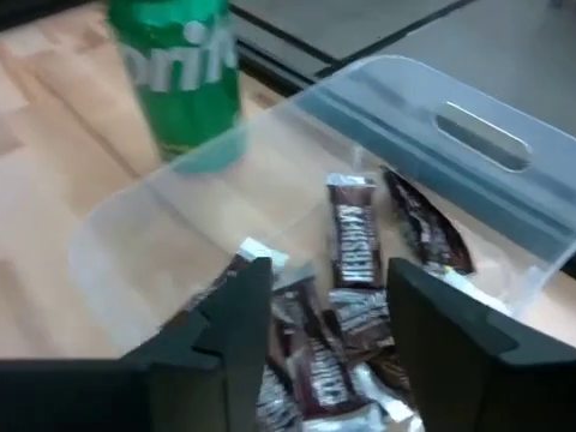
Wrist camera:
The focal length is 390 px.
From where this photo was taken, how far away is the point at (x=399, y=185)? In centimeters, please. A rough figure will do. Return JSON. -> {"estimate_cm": 23}
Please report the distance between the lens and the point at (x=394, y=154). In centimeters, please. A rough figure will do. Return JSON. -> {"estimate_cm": 26}
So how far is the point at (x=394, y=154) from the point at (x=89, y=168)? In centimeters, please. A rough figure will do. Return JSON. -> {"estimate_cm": 22}
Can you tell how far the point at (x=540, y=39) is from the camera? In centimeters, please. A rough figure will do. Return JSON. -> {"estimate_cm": 199}
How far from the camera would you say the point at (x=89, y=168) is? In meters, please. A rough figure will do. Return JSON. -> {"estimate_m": 0.29}
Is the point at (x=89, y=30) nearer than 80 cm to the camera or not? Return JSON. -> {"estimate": true}
